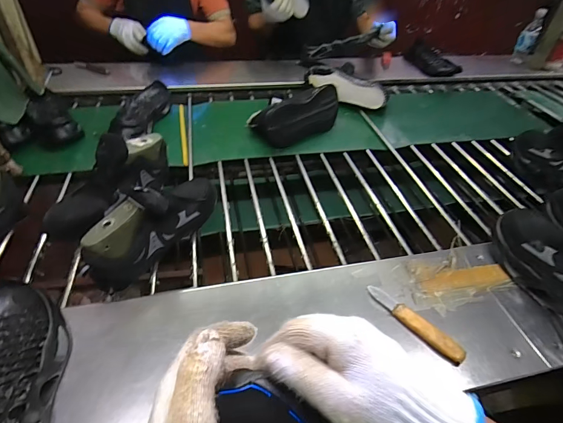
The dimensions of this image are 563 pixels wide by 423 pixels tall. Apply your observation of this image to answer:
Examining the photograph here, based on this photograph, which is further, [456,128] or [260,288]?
[456,128]

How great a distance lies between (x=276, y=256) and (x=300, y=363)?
0.906m

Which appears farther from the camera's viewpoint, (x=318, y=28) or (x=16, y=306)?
(x=318, y=28)

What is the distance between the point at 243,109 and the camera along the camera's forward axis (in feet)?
3.671

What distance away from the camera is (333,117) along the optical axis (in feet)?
3.464

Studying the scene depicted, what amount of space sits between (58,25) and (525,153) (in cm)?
164.8

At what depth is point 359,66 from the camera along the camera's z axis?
1.427 m

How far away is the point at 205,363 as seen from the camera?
24.6 cm

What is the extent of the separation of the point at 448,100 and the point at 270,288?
3.643 ft

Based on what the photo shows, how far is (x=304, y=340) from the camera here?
26.0cm

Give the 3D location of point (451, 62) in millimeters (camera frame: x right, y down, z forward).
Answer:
(674, -590, 1354)

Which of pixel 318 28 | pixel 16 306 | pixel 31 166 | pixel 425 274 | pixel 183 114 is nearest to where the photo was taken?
pixel 16 306

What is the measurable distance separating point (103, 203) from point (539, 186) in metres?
1.037

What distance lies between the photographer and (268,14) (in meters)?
1.336

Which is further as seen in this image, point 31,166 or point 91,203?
point 31,166

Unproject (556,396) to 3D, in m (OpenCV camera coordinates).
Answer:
(0.598, 0.401, 0.742)

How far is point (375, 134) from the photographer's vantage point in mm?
1041

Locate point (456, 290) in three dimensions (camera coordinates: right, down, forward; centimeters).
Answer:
(30.3, 13.7, 59.0)

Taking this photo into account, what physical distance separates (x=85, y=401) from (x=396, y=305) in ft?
1.493

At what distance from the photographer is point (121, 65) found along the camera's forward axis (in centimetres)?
134.4

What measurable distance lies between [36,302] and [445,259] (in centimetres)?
68.1

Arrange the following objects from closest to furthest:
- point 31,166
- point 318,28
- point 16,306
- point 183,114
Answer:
point 16,306, point 31,166, point 183,114, point 318,28

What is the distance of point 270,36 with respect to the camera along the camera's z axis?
5.227 ft
